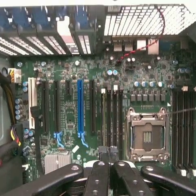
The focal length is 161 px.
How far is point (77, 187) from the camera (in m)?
0.09
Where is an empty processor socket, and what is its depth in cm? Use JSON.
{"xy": [146, 134], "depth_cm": 28.2}
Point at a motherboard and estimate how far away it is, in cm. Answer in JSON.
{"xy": [90, 122], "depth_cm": 28.4}
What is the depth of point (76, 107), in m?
0.28
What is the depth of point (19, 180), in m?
0.26
